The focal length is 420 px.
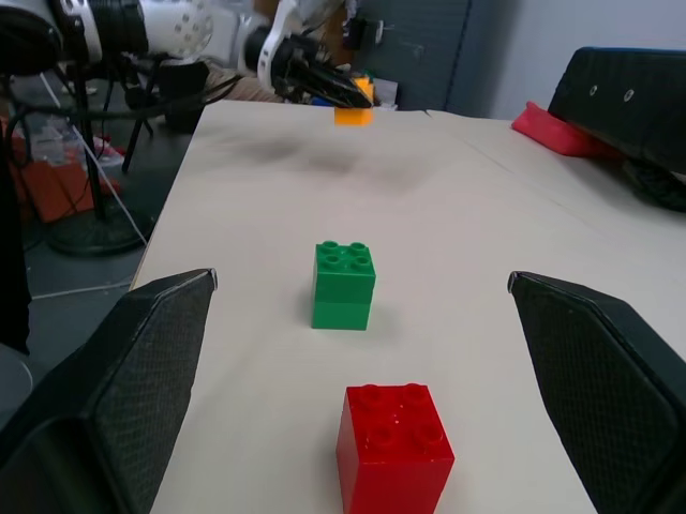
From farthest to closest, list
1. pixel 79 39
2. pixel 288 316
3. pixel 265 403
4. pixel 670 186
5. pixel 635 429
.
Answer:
pixel 670 186 > pixel 79 39 > pixel 288 316 > pixel 265 403 > pixel 635 429

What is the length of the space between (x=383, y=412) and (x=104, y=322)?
10.4 centimetres

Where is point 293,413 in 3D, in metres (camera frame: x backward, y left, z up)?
(-0.189, 0.020, -0.070)

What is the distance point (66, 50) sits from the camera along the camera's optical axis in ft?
1.15

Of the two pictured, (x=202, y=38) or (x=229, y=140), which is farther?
(x=229, y=140)

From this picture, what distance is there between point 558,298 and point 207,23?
0.41 m

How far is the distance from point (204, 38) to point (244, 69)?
4.5 centimetres

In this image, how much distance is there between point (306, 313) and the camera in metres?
0.25

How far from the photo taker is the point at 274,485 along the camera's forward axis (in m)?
0.16

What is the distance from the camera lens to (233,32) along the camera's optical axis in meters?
0.40

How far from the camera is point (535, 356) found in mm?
90

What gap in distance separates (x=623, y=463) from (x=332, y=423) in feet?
0.45

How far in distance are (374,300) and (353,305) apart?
39 mm

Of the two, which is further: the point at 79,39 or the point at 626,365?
the point at 79,39

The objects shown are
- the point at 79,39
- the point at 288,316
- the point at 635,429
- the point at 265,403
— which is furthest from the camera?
the point at 79,39

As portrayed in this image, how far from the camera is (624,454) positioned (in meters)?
0.06

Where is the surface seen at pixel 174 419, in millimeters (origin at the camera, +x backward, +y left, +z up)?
(-75, 29, -29)

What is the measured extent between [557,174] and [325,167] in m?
0.31

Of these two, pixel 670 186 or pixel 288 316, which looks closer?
pixel 288 316

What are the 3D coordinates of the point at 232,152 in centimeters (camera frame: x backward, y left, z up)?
(-45.9, 11.5, 11.3)

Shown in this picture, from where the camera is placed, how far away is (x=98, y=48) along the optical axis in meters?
0.36

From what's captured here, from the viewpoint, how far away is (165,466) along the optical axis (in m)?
0.07

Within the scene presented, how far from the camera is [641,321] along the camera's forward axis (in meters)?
0.07
